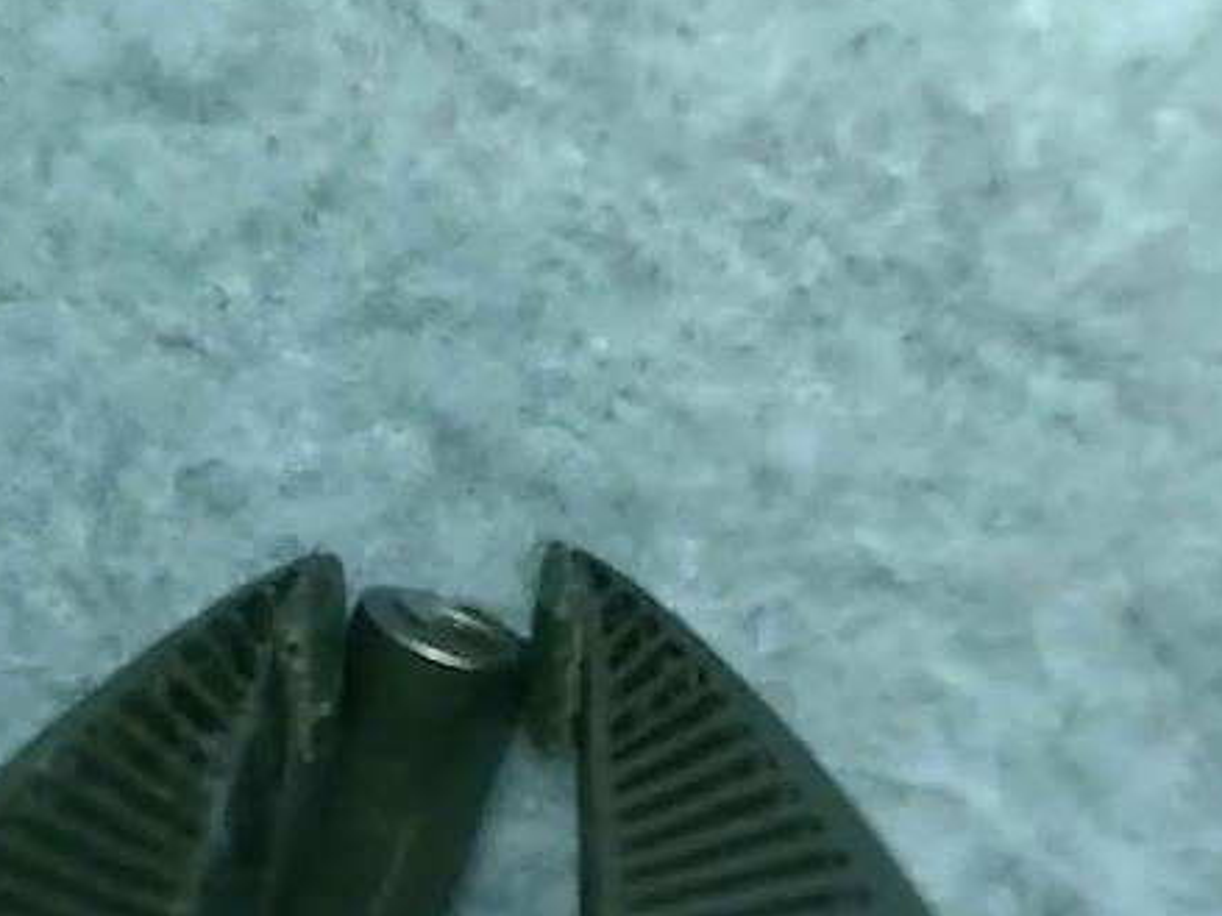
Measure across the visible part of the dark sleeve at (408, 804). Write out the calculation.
Real span: about 1.5 cm
Endpoints: (322, 780), (480, 824)
Span in pixels = sqrt((480 - 322)^2 + (824 - 780)^2) = 164 px
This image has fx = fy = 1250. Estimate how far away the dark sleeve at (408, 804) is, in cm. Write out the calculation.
Depth = focal length * real span / span in pixels = 1250 * 1.5 / 164 = 11.4 cm
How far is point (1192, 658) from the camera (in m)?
0.11
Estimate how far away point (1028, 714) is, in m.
0.12
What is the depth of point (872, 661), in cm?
11.7
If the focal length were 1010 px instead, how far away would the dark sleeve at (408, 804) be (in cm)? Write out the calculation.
Depth = focal length * real span / span in pixels = 1010 * 1.5 / 164 = 9.2 cm
